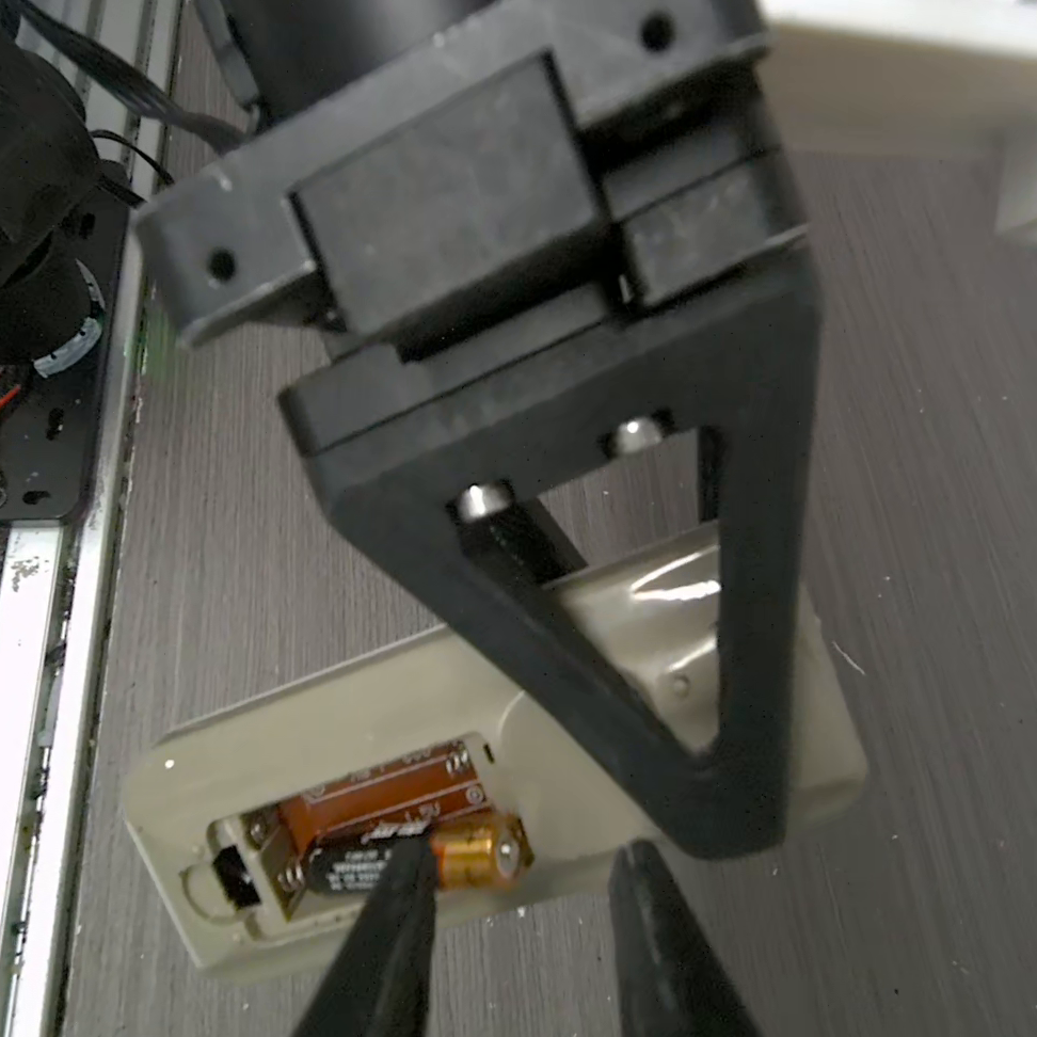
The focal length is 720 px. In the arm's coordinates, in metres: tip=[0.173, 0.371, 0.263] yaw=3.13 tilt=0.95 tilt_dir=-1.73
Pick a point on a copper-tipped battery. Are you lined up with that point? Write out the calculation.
Copper-tipped battery: pixel (479, 847)
Spot straight below the gripper: (490, 873)
Gap right in the image ≈ -0.002 m
Gap up in the image ≈ 0.004 m
Image right, in the arm's axes = (cos(yaw), sin(yaw)) = (cos(3.13), sin(3.13)) = (-1.000, 0.012)
Image up, in the arm's axes = (-sin(yaw), cos(yaw)) = (-0.012, -1.000)
Move = gap right × image right + gap up × image up = -0.002 × (-1.000, 0.012) + 0.004 × (-0.012, -1.000) = (0.002, -0.004) m
Target = tip + move = (0.173, 0.371) + (0.002, -0.004) = (0.175, 0.367) m
Length of the move = √(0.002² + (-0.004)²) = 0.004 m
Lined up (within 0.02 m)? 0.004 < 0.02, so yes
